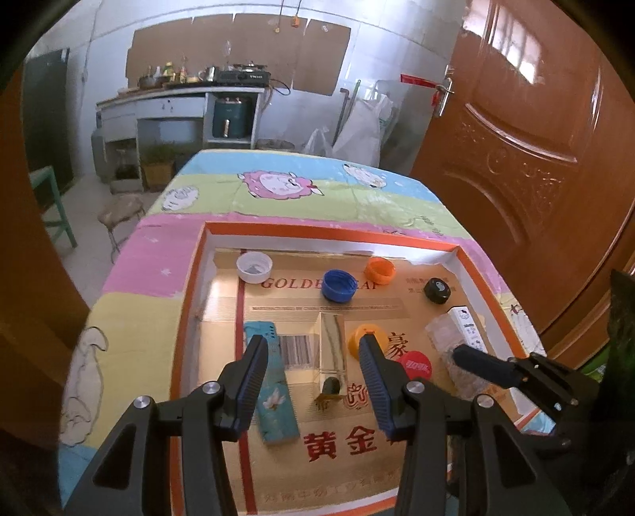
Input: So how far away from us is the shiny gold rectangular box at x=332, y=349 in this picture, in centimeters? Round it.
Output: 16
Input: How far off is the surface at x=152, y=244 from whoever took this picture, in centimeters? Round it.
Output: 21
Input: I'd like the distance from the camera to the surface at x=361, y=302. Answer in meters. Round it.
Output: 0.21
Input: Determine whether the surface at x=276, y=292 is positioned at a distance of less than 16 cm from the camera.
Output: No.
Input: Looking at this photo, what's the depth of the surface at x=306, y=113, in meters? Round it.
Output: 1.58
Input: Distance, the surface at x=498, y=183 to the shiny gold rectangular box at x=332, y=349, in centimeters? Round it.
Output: 72
